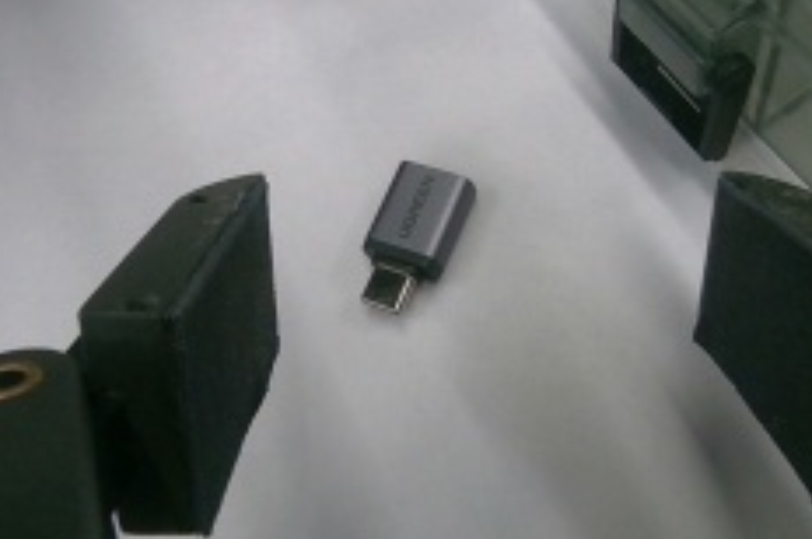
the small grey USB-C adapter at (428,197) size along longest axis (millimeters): 26
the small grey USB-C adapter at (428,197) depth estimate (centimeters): 13.3
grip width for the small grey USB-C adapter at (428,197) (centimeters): 1.4
